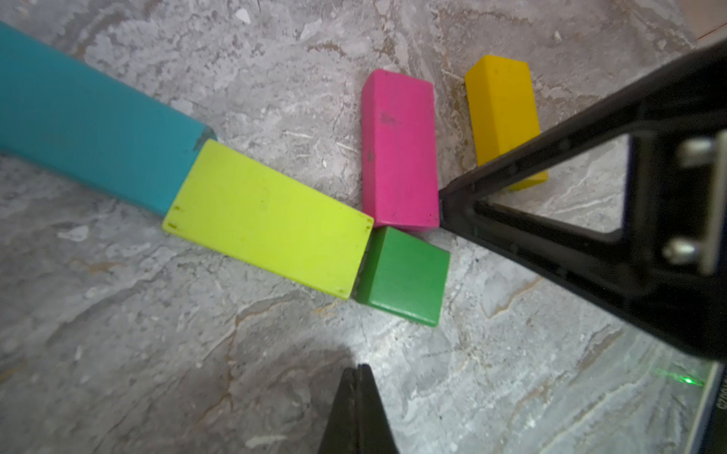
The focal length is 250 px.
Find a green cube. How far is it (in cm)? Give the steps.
Location: (401, 271)
Endpoints: (392, 314), (418, 239)
Span in pixels = √((418 − 392)² + (314 − 239)²) = 79 px
Actual span ≈ 2.8 cm
Depth = focal length × actual span / span in pixels = 250 × 2.8 / 79 = 8.9 cm
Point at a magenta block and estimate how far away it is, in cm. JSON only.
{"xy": [399, 149], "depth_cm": 9.9}
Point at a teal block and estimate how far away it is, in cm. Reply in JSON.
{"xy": [91, 117], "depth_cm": 6.9}
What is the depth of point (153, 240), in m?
0.08
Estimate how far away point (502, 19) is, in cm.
15.0
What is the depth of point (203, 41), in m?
0.09
